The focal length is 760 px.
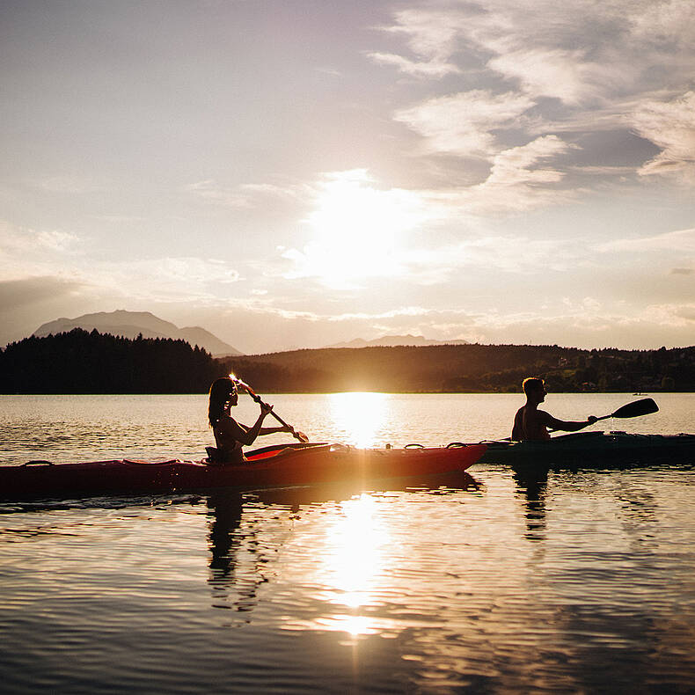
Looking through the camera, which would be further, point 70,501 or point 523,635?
point 70,501

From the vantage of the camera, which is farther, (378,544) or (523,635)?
(378,544)

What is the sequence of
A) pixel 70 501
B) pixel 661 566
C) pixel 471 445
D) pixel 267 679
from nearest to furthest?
pixel 267 679 < pixel 661 566 < pixel 70 501 < pixel 471 445

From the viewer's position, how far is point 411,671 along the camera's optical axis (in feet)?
19.8

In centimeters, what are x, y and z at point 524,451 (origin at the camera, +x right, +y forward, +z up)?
(488, 2095, -287)

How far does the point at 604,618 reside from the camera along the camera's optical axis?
7.38m

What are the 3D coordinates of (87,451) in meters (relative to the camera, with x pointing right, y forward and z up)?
(-9.49, 27.78, -3.81)

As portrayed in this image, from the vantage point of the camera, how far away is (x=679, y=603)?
7887 mm

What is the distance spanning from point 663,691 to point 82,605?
18.3ft

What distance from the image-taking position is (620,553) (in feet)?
34.0

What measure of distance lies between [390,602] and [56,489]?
9102 millimetres

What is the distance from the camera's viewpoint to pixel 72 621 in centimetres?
734

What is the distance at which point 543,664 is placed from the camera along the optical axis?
20.2ft

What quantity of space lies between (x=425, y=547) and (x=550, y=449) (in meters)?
11.0

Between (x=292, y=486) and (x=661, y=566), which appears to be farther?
(x=292, y=486)

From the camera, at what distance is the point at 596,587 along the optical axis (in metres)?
8.60

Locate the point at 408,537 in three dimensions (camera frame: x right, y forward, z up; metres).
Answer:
(0.96, 11.91, -2.97)

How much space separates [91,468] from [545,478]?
37.7 ft

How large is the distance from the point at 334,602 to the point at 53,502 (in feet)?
28.2

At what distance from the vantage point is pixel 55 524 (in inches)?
500

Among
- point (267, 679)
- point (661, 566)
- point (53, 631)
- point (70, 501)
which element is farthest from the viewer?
point (70, 501)

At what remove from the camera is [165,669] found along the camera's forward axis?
20.0 feet

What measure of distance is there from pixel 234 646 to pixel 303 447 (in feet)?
35.7
